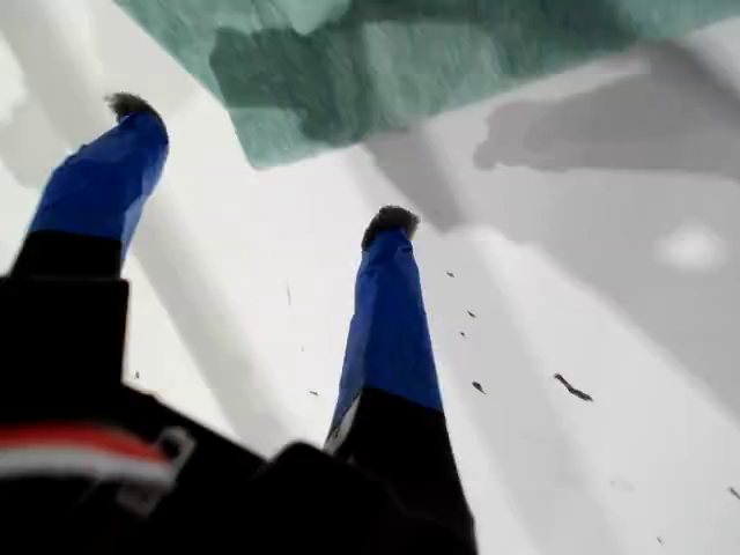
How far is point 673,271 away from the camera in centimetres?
14.2

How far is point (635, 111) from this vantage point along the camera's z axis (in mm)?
128

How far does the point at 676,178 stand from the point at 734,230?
0.017 m

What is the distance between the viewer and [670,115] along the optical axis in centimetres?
12.5

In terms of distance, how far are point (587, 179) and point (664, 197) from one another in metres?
0.018

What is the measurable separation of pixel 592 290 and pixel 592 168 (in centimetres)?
3.5

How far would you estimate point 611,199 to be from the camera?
142 millimetres

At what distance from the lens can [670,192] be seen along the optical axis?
0.436 ft

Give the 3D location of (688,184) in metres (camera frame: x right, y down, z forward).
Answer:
(0.073, -0.021, 0.130)

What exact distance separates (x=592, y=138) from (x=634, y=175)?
0.043 ft

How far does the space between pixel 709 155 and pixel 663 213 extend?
0.017 m

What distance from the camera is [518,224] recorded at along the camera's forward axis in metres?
0.162

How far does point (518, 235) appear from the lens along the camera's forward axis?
0.535ft

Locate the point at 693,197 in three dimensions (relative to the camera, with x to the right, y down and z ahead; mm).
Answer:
(74, -18, 130)

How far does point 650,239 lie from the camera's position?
0.141 metres

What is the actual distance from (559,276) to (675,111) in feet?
0.175

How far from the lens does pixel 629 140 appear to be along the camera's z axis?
133 mm

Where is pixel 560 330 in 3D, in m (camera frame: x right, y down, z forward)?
(0.058, 0.016, 0.170)
